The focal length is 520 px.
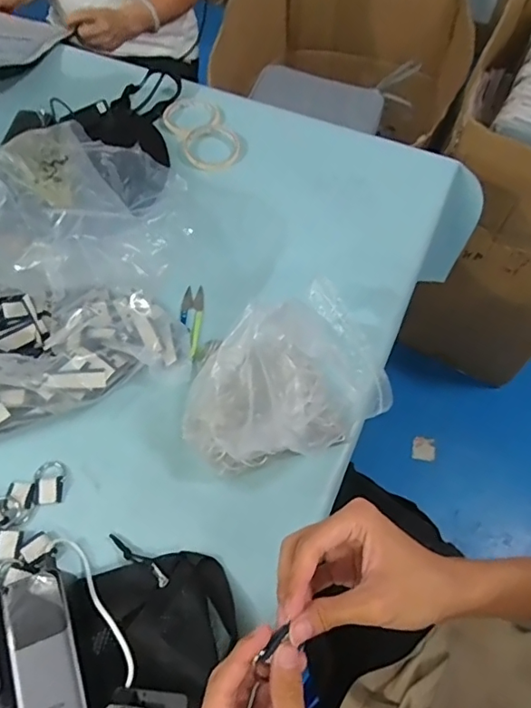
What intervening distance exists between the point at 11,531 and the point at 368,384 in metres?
0.409

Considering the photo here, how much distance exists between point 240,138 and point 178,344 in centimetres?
42.5

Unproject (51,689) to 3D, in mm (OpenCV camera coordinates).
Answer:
(-176, 276, 420)

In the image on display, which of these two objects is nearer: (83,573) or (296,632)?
(296,632)

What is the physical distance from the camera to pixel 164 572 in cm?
49.6

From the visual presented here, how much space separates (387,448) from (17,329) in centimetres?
98.4

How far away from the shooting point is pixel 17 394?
575 millimetres

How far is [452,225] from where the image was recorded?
99.7cm

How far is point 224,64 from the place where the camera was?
1665 millimetres

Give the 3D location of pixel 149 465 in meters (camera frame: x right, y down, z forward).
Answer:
(-0.130, 0.125, 0.578)

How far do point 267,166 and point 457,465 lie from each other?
0.932m

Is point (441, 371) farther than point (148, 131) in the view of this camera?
Yes

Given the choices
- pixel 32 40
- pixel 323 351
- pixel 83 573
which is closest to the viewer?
pixel 83 573

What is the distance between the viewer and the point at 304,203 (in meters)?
0.789

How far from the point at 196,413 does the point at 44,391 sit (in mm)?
167

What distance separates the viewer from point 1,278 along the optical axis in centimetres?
59.6

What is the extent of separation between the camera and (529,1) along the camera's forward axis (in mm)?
1302

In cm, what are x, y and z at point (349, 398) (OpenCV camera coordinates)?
(9.6, 5.1, 58.6)

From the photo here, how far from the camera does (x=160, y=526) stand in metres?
0.538

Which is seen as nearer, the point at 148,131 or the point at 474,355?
the point at 148,131

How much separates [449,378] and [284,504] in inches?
40.73

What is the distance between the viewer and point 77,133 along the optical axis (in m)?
0.710

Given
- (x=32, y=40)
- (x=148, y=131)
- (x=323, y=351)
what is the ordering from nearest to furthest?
(x=323, y=351)
(x=148, y=131)
(x=32, y=40)
